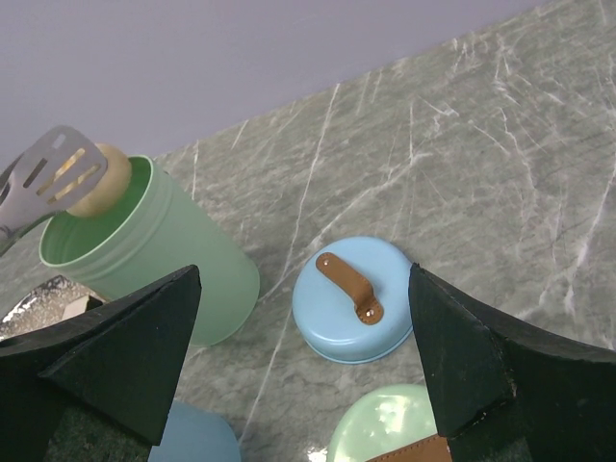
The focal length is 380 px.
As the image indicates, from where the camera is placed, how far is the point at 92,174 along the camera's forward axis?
0.266 m

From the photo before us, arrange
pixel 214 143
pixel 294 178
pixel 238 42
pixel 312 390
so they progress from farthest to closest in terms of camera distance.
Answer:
pixel 214 143 → pixel 238 42 → pixel 294 178 → pixel 312 390

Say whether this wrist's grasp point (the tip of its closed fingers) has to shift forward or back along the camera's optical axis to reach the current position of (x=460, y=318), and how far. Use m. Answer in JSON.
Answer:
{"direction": "back", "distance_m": 0.056}

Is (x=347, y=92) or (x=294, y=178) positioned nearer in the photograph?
(x=294, y=178)

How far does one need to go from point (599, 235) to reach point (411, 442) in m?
0.202

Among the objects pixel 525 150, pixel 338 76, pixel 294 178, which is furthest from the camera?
pixel 338 76

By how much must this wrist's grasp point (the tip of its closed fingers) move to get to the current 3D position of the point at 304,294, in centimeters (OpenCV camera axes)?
(-0.4, 3.7, 17.4)

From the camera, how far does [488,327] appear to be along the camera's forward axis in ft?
0.275

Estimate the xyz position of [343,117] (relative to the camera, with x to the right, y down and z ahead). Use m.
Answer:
(0.036, -0.143, 0.486)

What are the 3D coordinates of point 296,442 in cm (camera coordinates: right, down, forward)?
(-1.4, 15.7, 27.7)

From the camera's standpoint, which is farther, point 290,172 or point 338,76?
point 338,76

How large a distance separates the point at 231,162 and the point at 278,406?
1.121ft

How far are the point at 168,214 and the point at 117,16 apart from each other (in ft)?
1.146

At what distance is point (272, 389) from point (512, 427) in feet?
0.876

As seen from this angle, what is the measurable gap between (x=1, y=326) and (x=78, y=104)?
1.081 feet

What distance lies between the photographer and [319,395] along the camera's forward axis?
0.291m

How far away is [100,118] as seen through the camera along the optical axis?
0.584 m

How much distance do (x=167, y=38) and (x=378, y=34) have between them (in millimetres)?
276

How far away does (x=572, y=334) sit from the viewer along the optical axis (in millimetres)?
247

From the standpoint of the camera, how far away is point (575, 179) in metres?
0.309

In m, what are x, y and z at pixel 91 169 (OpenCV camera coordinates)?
(-0.158, -0.042, 0.265)

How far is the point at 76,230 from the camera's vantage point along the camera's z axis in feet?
1.025

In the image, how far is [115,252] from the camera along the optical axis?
10.07 inches

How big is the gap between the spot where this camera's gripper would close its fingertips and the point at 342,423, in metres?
0.153

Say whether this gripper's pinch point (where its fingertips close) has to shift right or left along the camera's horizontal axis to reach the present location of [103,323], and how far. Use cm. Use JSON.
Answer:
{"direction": "left", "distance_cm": 4.4}

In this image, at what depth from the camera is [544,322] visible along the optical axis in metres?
0.257

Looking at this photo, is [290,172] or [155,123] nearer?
[290,172]
